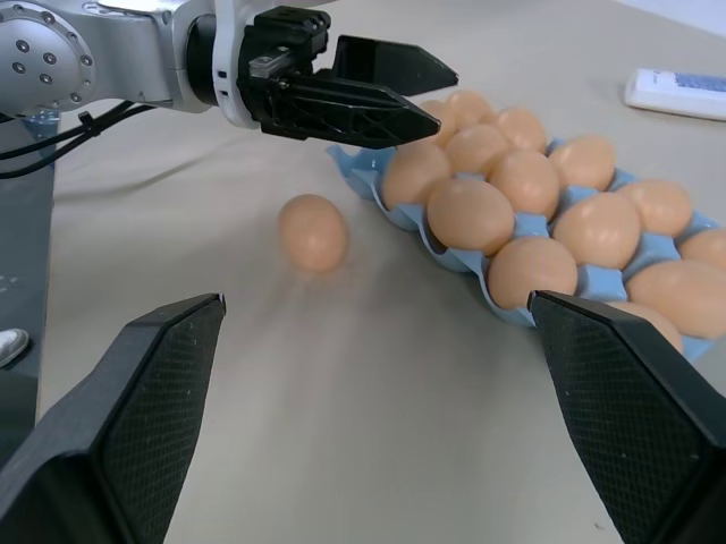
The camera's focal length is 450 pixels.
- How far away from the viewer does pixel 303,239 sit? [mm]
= 253
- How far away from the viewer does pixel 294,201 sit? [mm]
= 260
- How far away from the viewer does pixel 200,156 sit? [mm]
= 361
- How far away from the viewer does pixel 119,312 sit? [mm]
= 247
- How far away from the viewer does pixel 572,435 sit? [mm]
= 85
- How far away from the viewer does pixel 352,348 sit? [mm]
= 226
